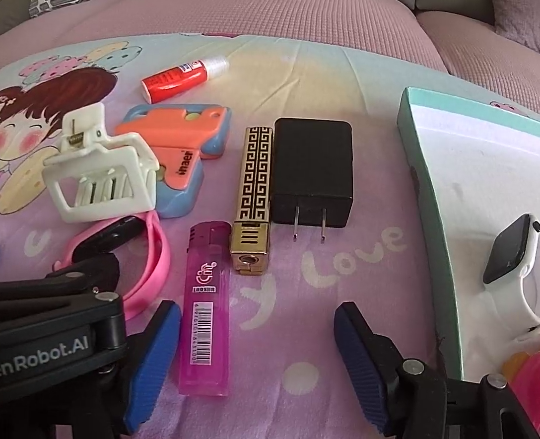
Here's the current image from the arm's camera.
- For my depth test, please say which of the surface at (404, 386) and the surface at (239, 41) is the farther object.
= surface at (239, 41)
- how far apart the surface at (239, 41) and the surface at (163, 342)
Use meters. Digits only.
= 0.30
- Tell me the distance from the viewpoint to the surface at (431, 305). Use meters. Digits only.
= 0.12
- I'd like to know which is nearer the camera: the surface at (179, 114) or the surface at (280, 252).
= surface at (280, 252)
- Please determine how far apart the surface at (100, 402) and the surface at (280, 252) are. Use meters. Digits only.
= 0.10
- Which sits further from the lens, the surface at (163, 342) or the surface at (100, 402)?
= surface at (163, 342)
